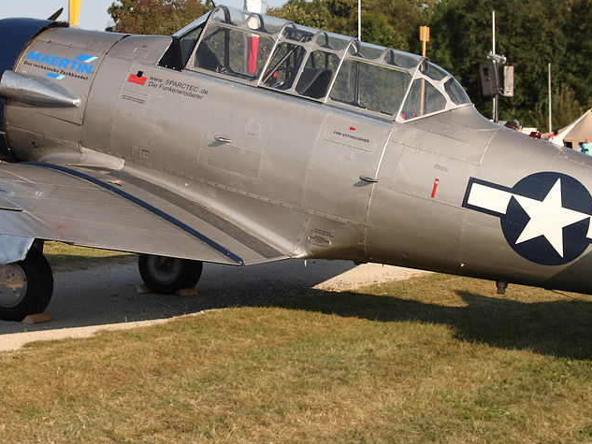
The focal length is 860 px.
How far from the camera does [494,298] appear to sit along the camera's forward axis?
965 centimetres

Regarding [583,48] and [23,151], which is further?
[583,48]

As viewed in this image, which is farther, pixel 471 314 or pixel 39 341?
pixel 471 314

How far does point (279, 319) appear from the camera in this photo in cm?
825

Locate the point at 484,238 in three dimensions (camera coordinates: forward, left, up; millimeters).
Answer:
(6979, -1517, -129)

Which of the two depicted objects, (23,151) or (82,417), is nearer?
(82,417)

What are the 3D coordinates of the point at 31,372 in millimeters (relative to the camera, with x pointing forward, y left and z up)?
(6163, 1871, -1058)

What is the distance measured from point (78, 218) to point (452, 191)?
3041 mm

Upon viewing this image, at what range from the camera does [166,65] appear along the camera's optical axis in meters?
8.24

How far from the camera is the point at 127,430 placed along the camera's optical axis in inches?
199

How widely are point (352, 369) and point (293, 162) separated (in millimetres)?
1973

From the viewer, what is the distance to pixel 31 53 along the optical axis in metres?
8.95

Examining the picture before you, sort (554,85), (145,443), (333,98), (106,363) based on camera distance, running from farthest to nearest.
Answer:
(554,85), (333,98), (106,363), (145,443)

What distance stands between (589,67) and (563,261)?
64.4m

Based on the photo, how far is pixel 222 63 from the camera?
8.05 metres

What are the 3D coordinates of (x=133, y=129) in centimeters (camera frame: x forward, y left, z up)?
(825, 156, 89)

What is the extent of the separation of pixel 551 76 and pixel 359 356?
60784mm

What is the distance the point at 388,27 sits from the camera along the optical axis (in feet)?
225

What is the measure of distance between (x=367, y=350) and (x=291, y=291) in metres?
2.80

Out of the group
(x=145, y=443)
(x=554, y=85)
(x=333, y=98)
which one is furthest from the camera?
(x=554, y=85)

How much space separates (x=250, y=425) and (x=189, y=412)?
44 cm

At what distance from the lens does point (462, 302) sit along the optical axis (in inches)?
367

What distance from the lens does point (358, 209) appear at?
24.1ft
